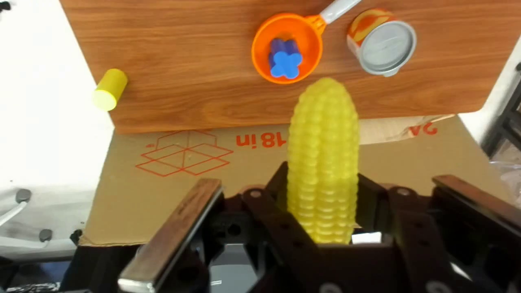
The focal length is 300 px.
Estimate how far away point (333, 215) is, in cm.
13.9
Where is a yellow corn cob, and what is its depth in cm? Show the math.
Pixel: (322, 143)
Edges: (288, 159), (357, 161)
Size in pixels = sqrt((357 - 288)^2 + (161 - 159)^2) = 69 px
Real size ≈ 3.2 cm
Depth = focal length * real size / size in pixels = 300 * 3.2 / 69 = 13.9 cm
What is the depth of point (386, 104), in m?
0.457
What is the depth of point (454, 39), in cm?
39.6
